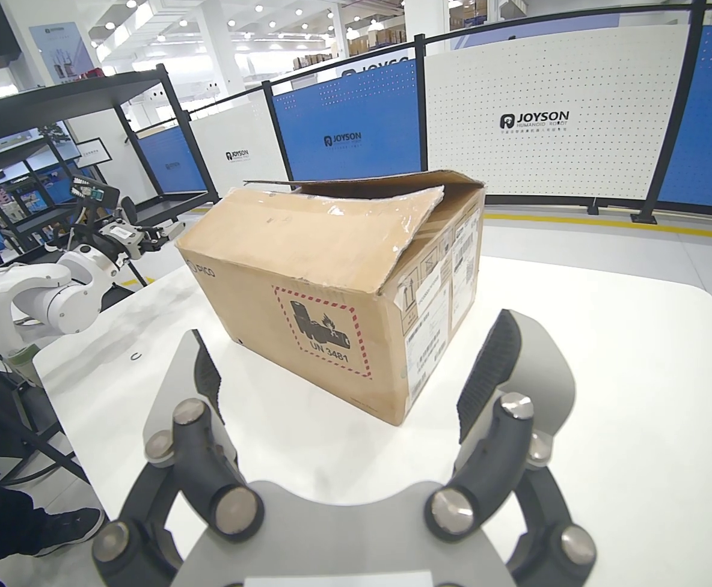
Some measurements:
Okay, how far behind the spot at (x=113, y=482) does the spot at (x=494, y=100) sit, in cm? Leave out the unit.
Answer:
165
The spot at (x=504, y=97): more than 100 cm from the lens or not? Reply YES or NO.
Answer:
YES.
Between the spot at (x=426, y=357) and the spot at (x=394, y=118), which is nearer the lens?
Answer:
spot at (x=426, y=357)
